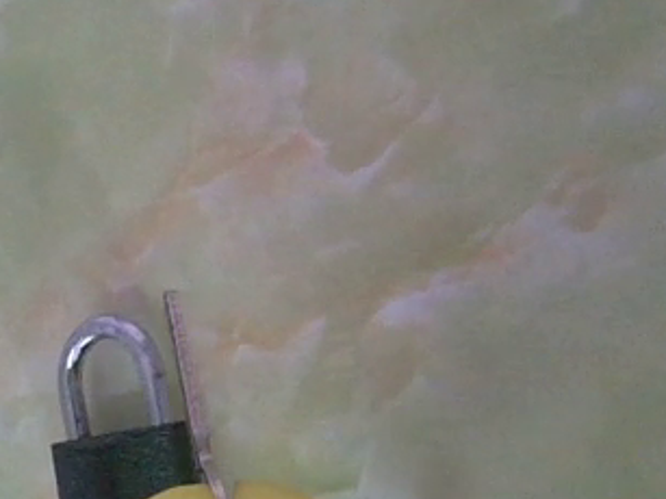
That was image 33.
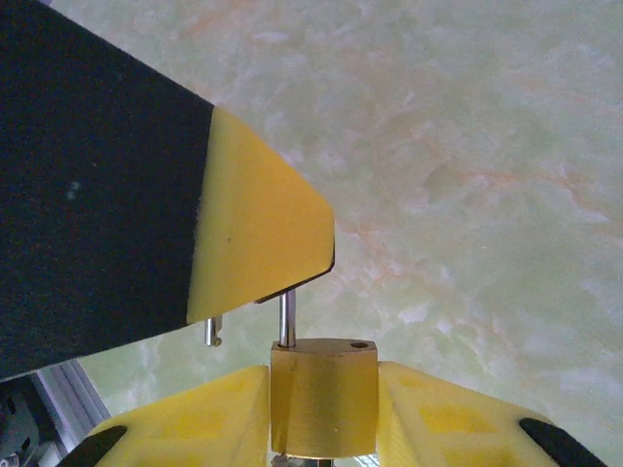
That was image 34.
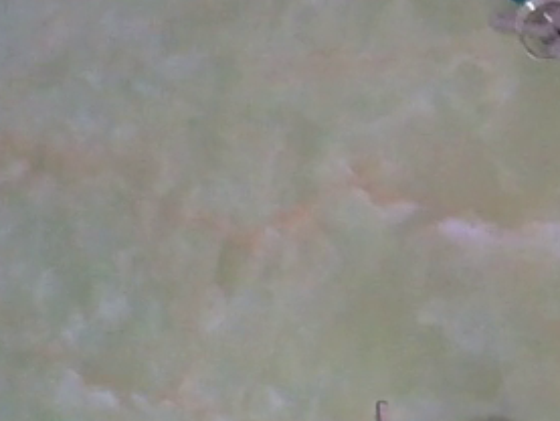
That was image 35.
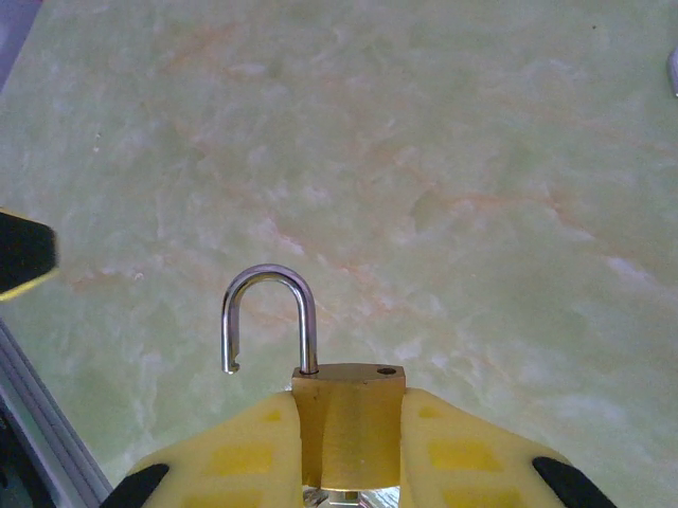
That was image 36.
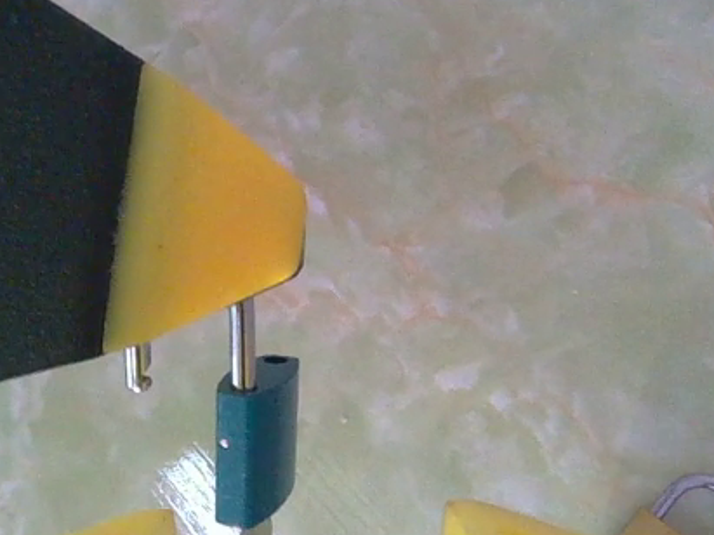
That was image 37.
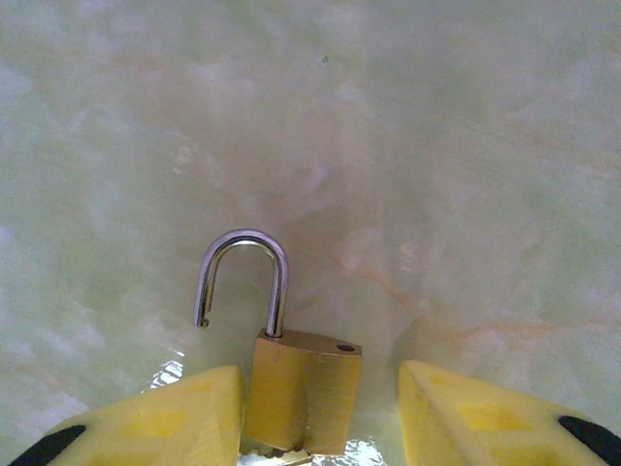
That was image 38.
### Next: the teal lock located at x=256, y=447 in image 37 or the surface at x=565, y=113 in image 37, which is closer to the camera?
the teal lock located at x=256, y=447 in image 37

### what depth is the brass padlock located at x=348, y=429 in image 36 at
8.4cm

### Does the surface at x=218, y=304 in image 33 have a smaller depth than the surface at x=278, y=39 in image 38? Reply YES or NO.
NO

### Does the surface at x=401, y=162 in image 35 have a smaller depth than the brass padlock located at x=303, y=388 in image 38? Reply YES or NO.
NO

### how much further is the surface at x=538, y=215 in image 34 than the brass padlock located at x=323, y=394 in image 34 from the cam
8.4cm

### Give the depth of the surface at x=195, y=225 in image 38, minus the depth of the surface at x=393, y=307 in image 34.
-9.2cm

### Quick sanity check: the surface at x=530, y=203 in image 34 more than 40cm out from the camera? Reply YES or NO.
NO

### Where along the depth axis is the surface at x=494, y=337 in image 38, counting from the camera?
9.4cm

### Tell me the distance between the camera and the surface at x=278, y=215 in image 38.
9.3cm

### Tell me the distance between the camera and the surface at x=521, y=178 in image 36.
17.9cm

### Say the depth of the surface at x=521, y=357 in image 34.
15.9cm

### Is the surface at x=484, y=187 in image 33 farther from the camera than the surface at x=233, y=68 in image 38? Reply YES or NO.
YES

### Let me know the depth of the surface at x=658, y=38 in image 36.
16.4cm

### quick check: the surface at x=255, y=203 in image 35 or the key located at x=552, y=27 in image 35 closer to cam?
the key located at x=552, y=27 in image 35

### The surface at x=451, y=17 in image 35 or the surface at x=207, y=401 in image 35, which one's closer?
the surface at x=451, y=17 in image 35

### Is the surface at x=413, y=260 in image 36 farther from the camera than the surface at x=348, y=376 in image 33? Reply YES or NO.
YES

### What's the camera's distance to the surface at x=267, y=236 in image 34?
7.0cm

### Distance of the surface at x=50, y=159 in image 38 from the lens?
9.2cm

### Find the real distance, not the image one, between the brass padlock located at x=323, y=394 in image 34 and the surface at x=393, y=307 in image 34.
11.1cm

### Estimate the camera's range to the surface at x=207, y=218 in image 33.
16.2cm

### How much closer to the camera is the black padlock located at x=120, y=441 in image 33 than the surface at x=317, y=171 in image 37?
9.6cm

